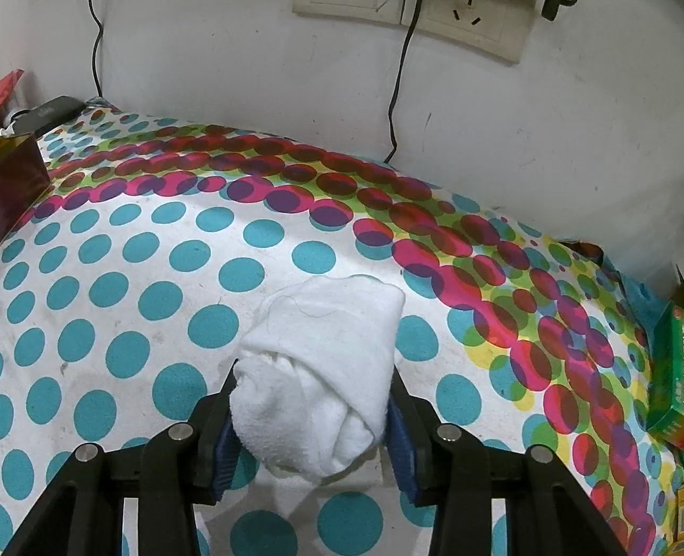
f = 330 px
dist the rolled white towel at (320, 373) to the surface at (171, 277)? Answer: Around 4.5 in.
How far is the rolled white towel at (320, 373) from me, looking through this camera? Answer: Around 3.4 in.
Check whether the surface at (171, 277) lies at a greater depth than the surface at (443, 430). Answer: Yes.
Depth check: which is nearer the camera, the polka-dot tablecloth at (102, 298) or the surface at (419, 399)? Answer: The surface at (419, 399).
